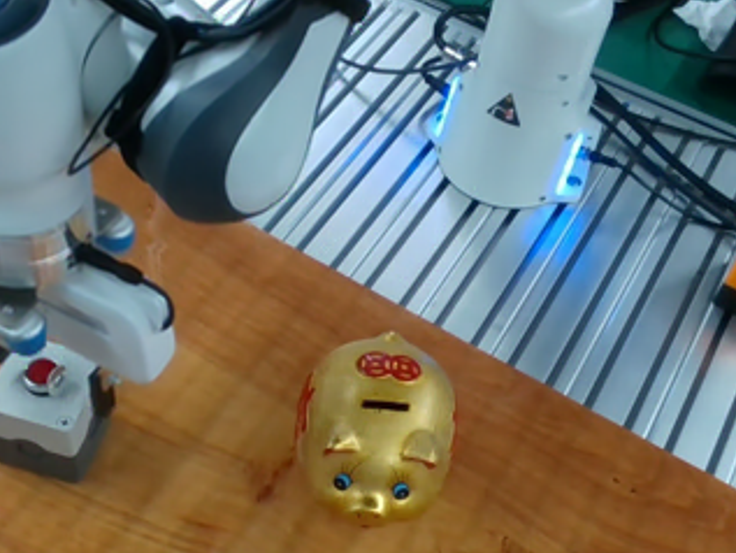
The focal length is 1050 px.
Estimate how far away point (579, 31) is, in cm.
96.3
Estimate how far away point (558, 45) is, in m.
0.973
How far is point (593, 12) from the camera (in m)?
0.961
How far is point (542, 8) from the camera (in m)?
0.951
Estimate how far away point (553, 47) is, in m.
0.975
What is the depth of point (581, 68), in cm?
100.6
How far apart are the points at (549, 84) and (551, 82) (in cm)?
0.3
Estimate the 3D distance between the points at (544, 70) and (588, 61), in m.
0.047
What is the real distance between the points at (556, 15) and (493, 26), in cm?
7.6
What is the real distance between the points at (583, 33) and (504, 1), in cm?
7.9
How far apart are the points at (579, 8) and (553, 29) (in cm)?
2.9
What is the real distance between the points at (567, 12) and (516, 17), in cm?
4.7
